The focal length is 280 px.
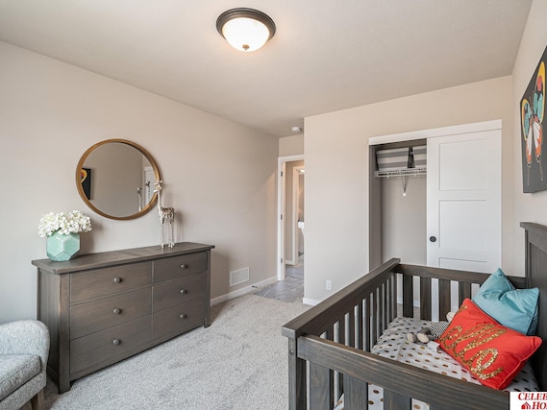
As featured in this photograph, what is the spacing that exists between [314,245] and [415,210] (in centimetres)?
138

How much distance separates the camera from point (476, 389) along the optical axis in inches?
29.4

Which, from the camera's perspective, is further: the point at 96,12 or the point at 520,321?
the point at 96,12

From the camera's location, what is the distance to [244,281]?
4.03 meters

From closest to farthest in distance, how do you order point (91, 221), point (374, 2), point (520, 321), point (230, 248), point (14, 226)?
point (520, 321) < point (374, 2) < point (14, 226) < point (91, 221) < point (230, 248)

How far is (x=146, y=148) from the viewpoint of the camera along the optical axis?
2.88m

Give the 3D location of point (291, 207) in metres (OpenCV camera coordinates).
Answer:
(0.39, 0.06, 5.94)

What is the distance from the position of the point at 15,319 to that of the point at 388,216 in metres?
3.94

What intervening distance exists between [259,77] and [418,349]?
2354mm

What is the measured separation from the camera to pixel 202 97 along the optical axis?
9.86 ft

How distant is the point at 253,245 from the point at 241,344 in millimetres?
1801

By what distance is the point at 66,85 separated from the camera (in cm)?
230

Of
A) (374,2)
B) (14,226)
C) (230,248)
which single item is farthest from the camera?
(230,248)

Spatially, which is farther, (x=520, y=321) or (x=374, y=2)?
(x=374, y=2)

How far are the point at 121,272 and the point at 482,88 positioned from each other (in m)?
3.53

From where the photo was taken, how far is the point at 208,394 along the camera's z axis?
1.86 metres

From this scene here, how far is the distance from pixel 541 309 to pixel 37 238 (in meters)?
3.15

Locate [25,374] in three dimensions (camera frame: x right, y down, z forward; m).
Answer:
(-1.35, 0.93, 1.52)

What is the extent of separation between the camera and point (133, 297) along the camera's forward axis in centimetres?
227

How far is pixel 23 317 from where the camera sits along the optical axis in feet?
6.86

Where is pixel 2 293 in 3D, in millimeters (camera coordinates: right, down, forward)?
(-1943, 634, 1995)

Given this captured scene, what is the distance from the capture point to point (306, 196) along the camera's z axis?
3643 millimetres
